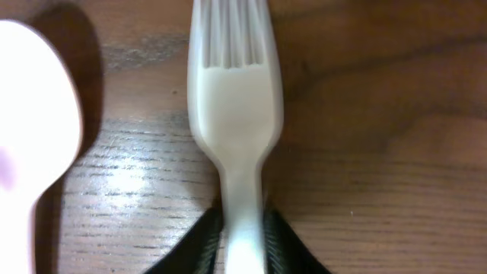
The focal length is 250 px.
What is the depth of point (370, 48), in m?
0.079
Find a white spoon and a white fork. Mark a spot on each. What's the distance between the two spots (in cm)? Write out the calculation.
White spoon: at (41, 128), depth ≈ 7.7 cm
White fork: at (233, 73), depth ≈ 7.5 cm
Offset across the image ≈ 6.3 cm
Depth offset = 7.7 − 7.5 = 0.2 cm
Distance = √(offset across the image² + depth offset²) = √(6.3² + 0.2²) = 6.3 cm
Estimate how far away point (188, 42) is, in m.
0.078
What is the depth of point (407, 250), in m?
0.102
